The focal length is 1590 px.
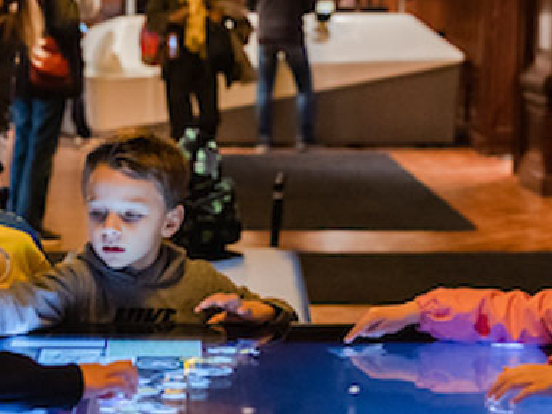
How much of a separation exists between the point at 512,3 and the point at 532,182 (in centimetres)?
263

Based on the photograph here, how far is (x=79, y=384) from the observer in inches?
78.4

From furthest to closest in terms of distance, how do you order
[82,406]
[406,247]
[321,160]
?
1. [321,160]
2. [406,247]
3. [82,406]

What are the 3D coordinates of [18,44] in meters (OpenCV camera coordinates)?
(-1.05, -0.66, 6.45)

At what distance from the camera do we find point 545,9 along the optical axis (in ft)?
33.6

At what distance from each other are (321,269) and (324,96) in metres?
5.86

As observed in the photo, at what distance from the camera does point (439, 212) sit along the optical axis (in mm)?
9443

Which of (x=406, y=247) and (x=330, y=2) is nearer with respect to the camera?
(x=406, y=247)

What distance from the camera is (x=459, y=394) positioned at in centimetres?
222

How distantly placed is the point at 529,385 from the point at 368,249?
597 centimetres

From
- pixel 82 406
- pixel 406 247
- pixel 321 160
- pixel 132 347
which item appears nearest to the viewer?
pixel 82 406

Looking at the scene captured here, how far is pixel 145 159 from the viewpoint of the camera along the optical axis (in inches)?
109

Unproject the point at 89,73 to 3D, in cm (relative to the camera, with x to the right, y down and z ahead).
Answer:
(-152, -109, 1297)

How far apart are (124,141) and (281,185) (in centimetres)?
355

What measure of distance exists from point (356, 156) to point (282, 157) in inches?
25.1

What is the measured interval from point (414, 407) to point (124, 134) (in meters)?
0.96

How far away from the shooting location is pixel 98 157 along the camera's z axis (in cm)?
282

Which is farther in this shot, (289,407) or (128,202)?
(128,202)

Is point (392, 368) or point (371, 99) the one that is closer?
point (392, 368)

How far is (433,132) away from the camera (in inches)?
527

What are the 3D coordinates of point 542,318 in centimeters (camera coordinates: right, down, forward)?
(43, 18, 262)

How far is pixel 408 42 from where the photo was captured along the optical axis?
529 inches

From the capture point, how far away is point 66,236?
323 inches
